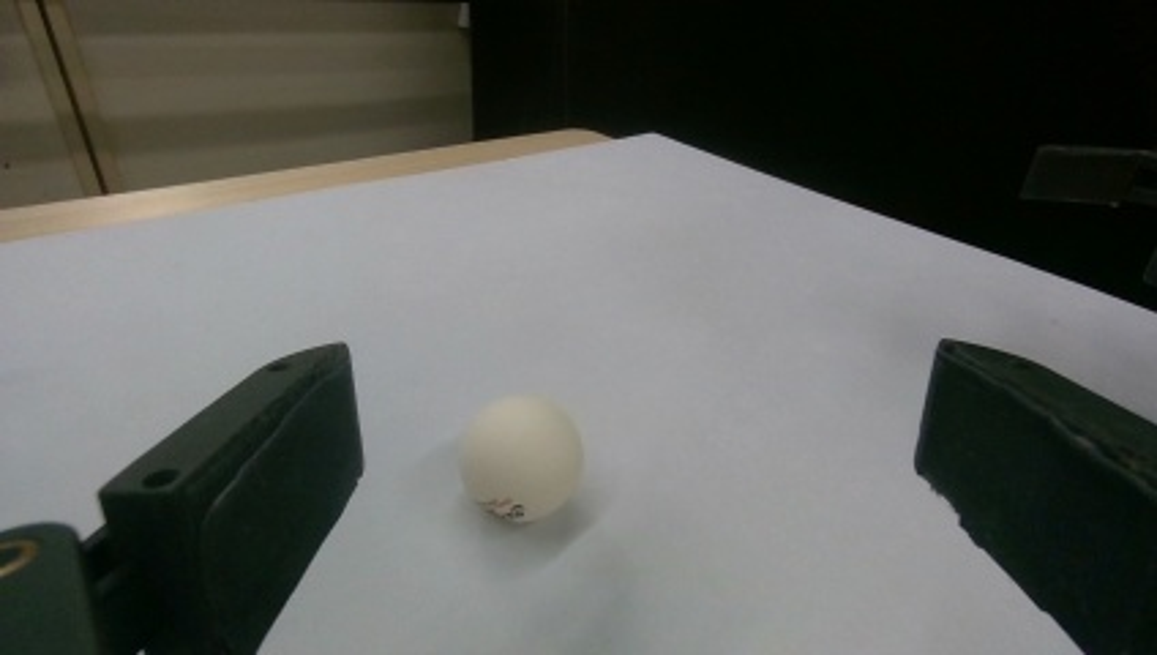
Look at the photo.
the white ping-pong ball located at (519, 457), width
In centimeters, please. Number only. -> 3.8
